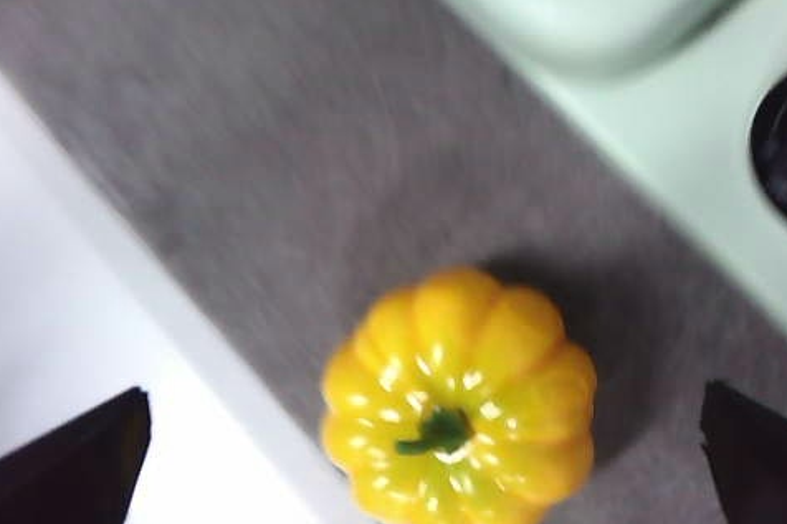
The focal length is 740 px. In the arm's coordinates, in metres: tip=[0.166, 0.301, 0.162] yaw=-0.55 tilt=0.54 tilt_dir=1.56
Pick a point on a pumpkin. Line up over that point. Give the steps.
Pumpkin: pixel (460, 407)
Going straight down, the gripper lands at: (522, 361)
Offset right in the picture ≈ -0.017 m
Offset up in the picture ≈ -0.014 m
Picture right, in the arm's axes = (cos(yaw), sin(yaw)) = (cos(-0.55), sin(-0.55)) = (0.853, -0.523)
Picture up, in the arm's axes = (-sin(yaw), cos(yaw)) = (0.523, 0.853)
Move = offset right × picture right + offset up × picture up = -0.017 × (0.853, -0.523) + (-0.014) × (0.523, 0.853) = (-0.022, -0.003) m
Target = tip + move = (0.166, 0.301) + (-0.022, -0.003) = (0.144, 0.298) m
Length of the move = √((-0.022)² + (-0.003)²) = 0.022 m
Lined up before moving (within 0.02 m)? 0.022 ≥ 0.02, so no
